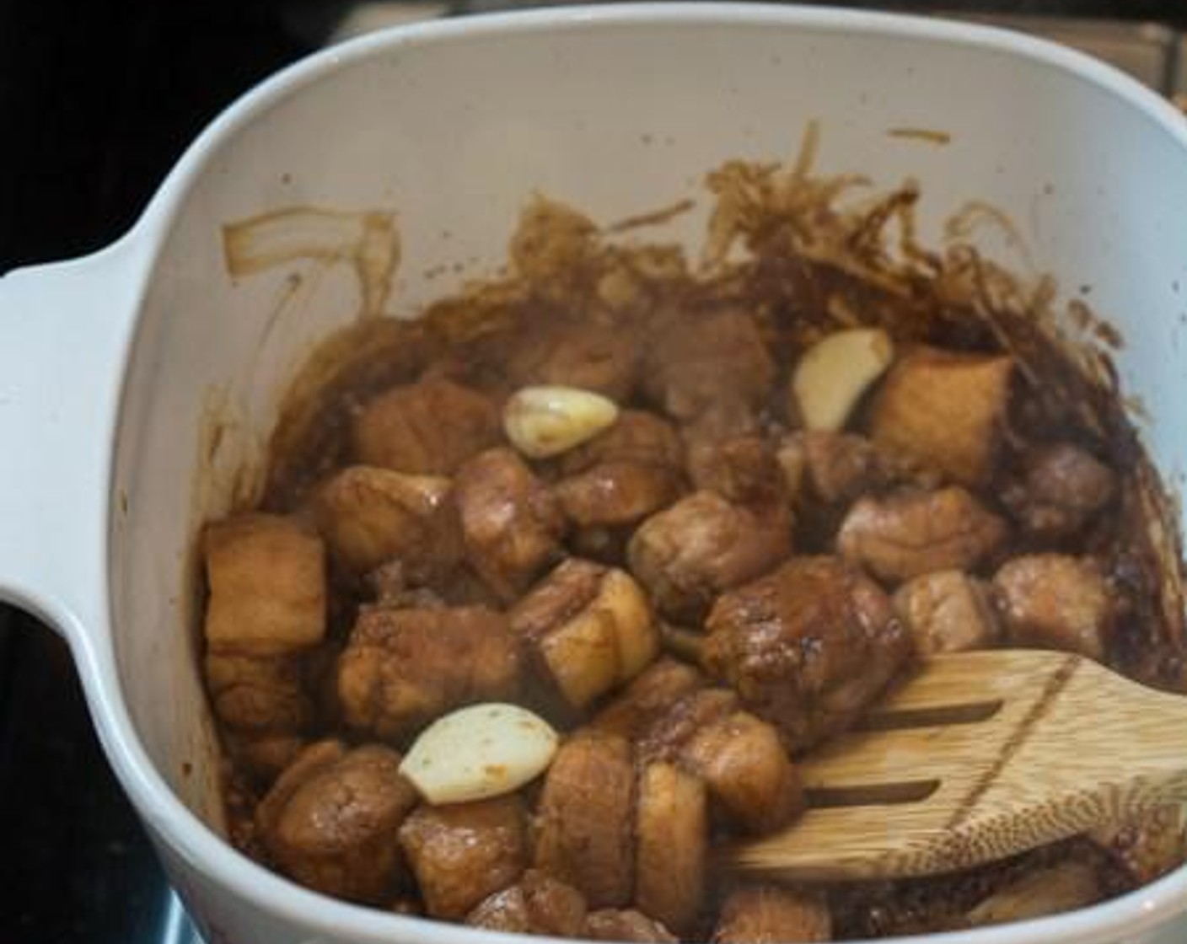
Query: Set the gripper width for the browned pork chunk at pixel [806, 647]: how wide is it? Report lengths in cm.
Result: 3.7 centimetres
Query: width of the peeled garlic clove at pixel [479, 753]? Report lengths in cm.
Result: 1.6 centimetres
Query: Determine the length of the peeled garlic clove at pixel [479, 753]. Report lengths in cm.
Result: 2.8 centimetres
Query: What depth does the camera see the browned pork chunk at pixel [806, 647] at? Report lengths in cm.
Result: 51.0 centimetres
